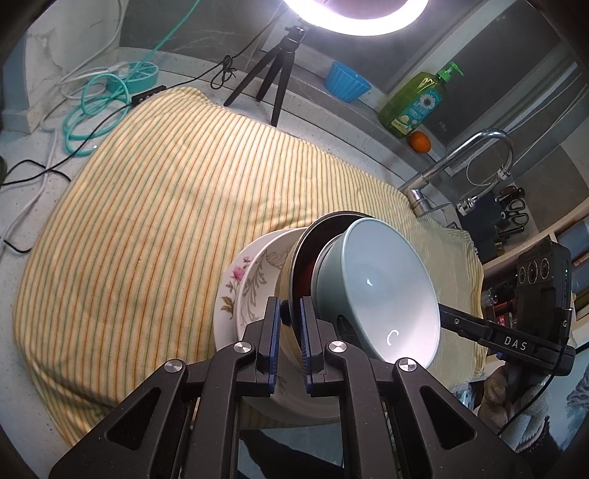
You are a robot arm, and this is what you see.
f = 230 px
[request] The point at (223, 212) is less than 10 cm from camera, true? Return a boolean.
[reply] False
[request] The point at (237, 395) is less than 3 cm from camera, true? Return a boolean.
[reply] False
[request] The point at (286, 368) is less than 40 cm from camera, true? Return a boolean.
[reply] True
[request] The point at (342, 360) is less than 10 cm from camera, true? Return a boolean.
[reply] True
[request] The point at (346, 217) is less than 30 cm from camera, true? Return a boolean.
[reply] True
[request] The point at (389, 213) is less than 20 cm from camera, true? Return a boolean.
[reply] False
